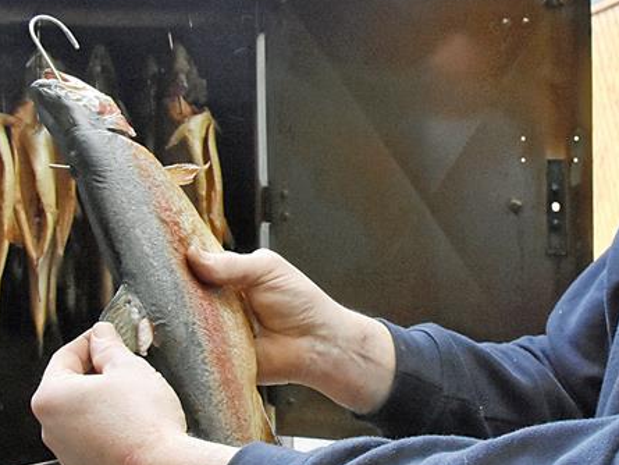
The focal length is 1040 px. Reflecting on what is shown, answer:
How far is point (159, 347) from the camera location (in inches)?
64.3

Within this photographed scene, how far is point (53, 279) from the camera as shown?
240 centimetres

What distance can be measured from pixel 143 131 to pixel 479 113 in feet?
3.03

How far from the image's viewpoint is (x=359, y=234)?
2.97 m

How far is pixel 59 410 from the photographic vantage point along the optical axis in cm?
134

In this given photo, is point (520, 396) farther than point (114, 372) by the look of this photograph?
Yes

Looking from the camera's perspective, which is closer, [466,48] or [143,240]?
[143,240]

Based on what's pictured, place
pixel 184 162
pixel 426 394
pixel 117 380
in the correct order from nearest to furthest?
1. pixel 117 380
2. pixel 426 394
3. pixel 184 162

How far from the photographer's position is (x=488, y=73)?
284 cm

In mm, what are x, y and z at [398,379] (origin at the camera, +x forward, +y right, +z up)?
(1673, 144, -234)

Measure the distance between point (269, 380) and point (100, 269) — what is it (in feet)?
2.74

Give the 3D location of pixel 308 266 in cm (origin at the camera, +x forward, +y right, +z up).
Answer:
(297, 0, -9)

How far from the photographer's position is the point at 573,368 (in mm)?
1756

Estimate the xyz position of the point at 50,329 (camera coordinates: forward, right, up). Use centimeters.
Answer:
(242, -56, -21)

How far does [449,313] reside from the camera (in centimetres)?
299

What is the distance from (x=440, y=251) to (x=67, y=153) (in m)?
1.42

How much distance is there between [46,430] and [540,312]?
6.09 feet

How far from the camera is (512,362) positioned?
68.9 inches

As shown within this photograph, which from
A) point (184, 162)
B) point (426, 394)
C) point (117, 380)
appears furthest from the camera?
point (184, 162)

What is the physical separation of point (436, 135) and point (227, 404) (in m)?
1.45

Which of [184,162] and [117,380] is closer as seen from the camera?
[117,380]

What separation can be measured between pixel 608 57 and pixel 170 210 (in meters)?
4.61

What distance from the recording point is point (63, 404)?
4.39ft
